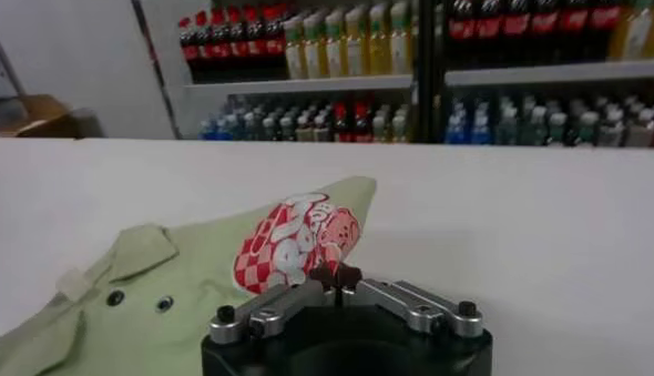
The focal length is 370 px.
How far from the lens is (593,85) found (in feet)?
4.075

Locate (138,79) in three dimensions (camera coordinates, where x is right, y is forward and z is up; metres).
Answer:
(-1.198, 2.320, 0.687)

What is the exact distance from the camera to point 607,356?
0.242 m

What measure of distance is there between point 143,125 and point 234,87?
4.734 feet

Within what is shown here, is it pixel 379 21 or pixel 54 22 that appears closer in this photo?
pixel 379 21

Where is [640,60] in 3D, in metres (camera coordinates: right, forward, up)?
(0.846, 0.994, 0.344)

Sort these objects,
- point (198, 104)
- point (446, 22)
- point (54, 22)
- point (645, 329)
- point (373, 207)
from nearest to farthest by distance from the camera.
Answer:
point (645, 329), point (373, 207), point (446, 22), point (198, 104), point (54, 22)

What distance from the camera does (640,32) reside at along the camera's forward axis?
3.207ft

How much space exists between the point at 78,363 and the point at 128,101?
8.272 ft

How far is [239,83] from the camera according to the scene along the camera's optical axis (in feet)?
4.492

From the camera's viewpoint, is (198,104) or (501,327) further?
(198,104)

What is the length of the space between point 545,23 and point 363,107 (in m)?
0.593

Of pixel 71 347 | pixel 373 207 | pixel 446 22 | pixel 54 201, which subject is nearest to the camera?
pixel 71 347

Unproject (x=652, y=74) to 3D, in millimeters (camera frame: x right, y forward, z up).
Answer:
(882, 997, 306)

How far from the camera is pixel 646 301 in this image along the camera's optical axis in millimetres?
275

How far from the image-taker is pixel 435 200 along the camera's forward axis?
414 millimetres

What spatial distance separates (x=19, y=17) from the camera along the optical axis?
7.630 feet

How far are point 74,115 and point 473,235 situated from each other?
3.031 meters

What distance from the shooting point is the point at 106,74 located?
7.764 feet

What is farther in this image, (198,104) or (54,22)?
(54,22)

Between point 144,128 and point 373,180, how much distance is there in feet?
8.102

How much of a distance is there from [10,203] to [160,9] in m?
1.074

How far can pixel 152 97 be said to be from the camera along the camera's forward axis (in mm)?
2362
